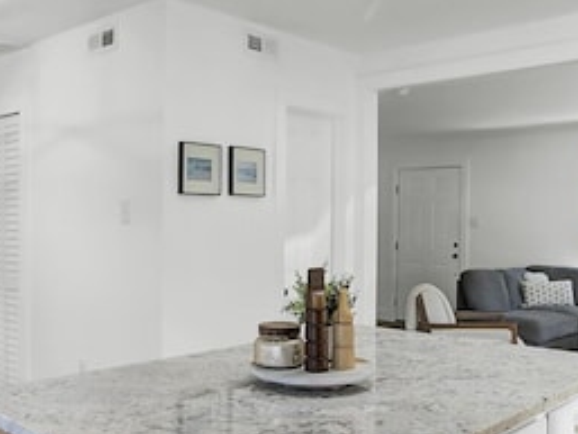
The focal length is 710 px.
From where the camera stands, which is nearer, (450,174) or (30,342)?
(30,342)

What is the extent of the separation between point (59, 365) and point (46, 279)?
524 millimetres

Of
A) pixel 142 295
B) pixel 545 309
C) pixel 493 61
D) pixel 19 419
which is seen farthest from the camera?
pixel 545 309

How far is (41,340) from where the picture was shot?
4238 mm

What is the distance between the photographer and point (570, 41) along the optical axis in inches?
154

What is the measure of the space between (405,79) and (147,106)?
1813mm

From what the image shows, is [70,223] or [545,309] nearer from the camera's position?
[70,223]

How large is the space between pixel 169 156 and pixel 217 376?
1.88 m

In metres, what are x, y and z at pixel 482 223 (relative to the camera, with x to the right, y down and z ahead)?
(2.29, 0.08, 8.68)

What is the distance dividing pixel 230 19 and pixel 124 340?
5.94ft

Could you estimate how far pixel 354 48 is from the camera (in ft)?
15.0

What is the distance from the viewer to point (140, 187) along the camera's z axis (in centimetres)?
359

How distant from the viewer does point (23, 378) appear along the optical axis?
14.1 ft

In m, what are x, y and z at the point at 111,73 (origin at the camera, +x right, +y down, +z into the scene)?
(-0.97, -0.78, 3.80)

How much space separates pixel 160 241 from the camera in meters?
3.48

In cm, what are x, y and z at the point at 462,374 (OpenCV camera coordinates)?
(44, 41, 187)

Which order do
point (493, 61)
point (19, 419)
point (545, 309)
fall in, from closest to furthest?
point (19, 419) → point (493, 61) → point (545, 309)

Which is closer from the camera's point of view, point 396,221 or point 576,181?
point 576,181

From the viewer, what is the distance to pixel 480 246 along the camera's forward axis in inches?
342

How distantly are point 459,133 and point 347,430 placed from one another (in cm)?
772

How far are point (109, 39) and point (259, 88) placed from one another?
2.88 ft

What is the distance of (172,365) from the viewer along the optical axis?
1923 mm

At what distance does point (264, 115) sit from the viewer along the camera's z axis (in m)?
4.07
